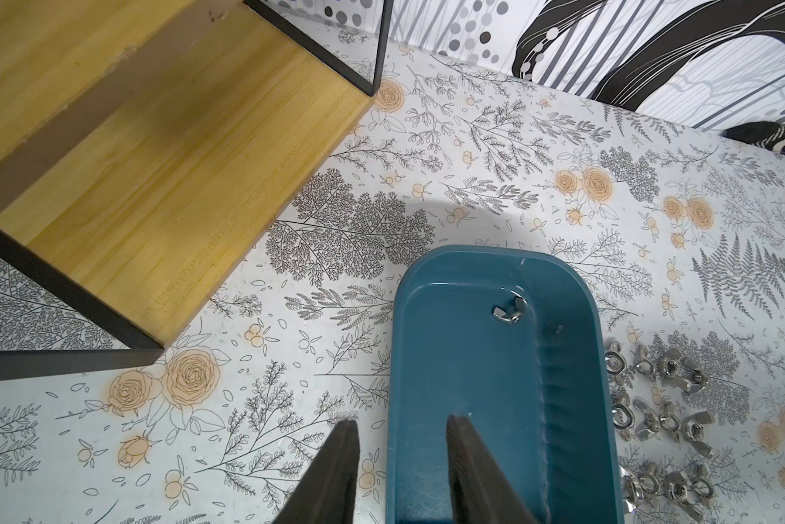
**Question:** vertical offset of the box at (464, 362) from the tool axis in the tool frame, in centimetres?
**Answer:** down 10.5

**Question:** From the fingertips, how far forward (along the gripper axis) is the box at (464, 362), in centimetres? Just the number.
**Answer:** 13.6

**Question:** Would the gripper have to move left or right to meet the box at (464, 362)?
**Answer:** right

